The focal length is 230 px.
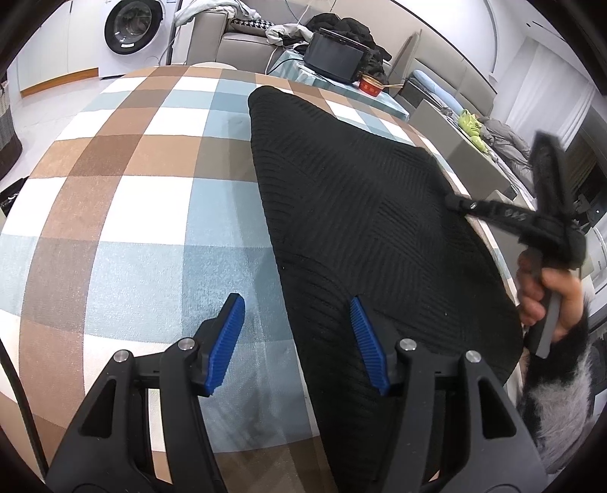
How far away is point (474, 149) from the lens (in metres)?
0.69

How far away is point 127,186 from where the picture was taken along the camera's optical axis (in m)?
0.17

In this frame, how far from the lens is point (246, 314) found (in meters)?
0.15

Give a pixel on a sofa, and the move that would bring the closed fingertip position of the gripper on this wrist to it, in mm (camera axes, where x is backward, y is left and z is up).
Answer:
(242, 41), offset (-987, 352, 1359)

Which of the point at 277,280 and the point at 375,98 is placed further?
the point at 375,98

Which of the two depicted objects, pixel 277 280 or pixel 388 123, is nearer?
pixel 277 280

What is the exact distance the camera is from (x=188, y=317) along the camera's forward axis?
0.457 ft

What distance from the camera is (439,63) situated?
6.933 feet

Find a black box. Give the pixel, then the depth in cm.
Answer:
(336, 57), 82.0 cm

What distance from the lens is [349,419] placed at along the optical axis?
0.11 metres

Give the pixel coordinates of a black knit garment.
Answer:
(364,227)

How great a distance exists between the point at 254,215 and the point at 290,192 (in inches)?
1.61

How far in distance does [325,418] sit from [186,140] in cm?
29.1

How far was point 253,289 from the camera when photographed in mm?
167

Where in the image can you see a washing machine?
[135,32]

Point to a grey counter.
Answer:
[474,151]

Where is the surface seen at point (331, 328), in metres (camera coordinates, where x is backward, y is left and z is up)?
(-0.133, -0.022, -0.053)

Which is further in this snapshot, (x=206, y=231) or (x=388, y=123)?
(x=388, y=123)

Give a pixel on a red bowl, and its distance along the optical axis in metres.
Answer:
[372, 85], 0.961 metres

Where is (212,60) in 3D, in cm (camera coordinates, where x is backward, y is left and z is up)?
(-118.3, 57.2, 122.9)

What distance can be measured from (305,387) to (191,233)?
5.63 inches

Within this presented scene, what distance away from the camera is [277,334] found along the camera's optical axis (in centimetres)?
15.4

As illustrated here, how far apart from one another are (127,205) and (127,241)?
3.8 centimetres
